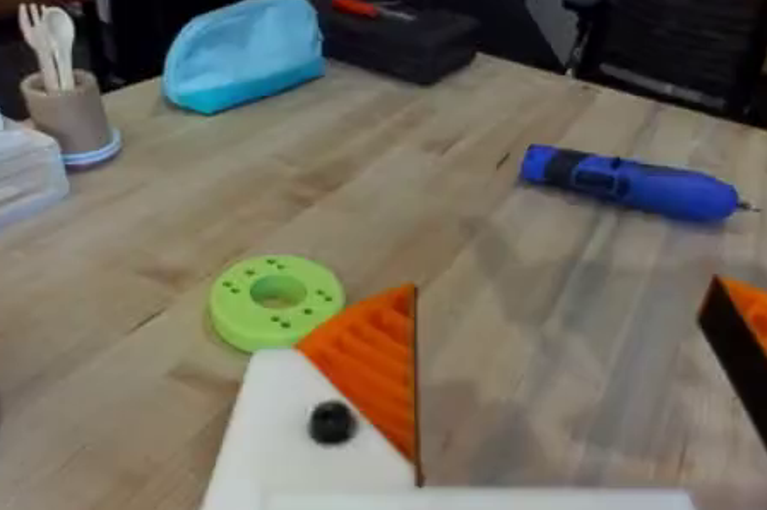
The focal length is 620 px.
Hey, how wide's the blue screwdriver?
4.5 centimetres
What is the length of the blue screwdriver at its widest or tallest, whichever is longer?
23.7 centimetres
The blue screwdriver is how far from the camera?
59.3 centimetres
